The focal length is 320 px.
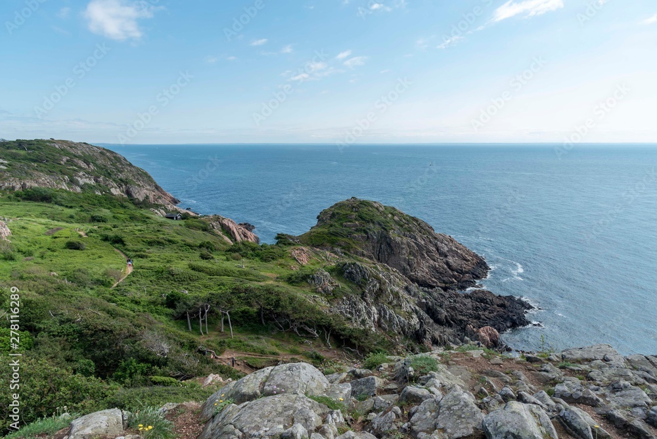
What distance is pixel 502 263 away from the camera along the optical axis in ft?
250

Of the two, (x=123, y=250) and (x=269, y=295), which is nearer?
(x=269, y=295)

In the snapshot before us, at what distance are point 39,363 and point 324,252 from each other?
54367mm

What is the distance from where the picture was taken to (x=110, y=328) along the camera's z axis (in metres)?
20.7

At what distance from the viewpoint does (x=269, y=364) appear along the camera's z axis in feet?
86.2

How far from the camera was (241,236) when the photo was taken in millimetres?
78062

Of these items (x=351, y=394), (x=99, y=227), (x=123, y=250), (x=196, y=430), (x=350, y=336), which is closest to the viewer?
(x=196, y=430)

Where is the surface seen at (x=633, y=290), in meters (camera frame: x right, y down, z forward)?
(56.37, 13.07, 59.50)

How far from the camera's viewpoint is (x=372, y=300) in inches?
1790

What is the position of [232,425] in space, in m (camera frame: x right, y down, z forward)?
(-2.71, 5.83, 9.10)

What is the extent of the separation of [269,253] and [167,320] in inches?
1179

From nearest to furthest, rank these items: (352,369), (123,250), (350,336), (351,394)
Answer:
(351,394)
(352,369)
(350,336)
(123,250)

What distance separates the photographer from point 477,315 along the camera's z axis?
57.9 metres

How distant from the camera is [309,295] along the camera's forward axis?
1528 inches

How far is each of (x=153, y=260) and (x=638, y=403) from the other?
150 ft

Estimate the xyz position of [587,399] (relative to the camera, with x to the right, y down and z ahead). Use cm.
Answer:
(952, 664, 1184)

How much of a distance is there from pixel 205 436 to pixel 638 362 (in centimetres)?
2067

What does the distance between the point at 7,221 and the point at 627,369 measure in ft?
214

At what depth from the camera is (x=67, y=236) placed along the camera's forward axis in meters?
43.9

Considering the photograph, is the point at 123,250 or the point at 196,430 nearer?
the point at 196,430

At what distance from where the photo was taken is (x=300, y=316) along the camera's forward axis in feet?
106

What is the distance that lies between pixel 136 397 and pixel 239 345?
15868mm

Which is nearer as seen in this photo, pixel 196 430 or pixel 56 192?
pixel 196 430
